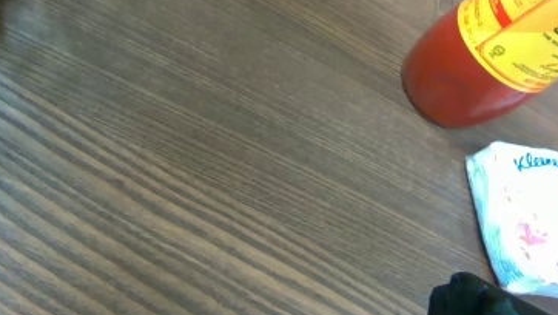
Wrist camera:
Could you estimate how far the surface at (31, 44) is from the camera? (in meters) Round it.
0.21 meters.

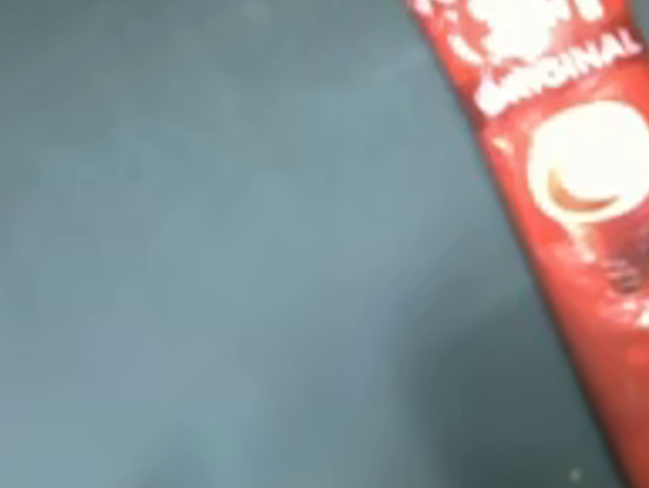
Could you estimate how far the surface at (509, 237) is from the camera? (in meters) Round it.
0.16 meters.

